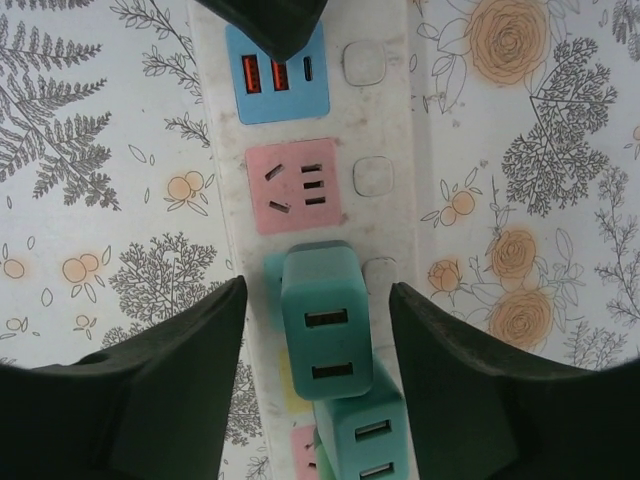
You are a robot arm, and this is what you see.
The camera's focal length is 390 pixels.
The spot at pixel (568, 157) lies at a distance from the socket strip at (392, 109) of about 11.2 cm.
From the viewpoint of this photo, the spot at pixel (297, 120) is 14.5 cm away.
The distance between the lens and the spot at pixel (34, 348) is 18.0 cm.
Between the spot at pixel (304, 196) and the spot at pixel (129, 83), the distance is 8.7 cm.
